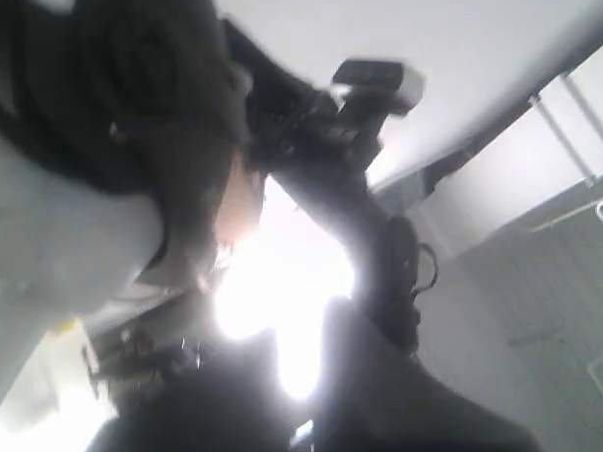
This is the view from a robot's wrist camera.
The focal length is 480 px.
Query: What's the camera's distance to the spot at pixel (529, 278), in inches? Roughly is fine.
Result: 156
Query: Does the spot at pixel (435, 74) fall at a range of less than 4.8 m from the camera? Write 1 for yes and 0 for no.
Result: 1
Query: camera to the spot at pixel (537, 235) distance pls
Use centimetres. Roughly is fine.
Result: 372
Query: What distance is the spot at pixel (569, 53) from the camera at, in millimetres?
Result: 2634
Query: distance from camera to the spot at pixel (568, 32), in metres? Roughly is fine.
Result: 2.32
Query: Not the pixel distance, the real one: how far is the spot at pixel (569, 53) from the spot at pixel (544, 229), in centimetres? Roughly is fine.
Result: 145
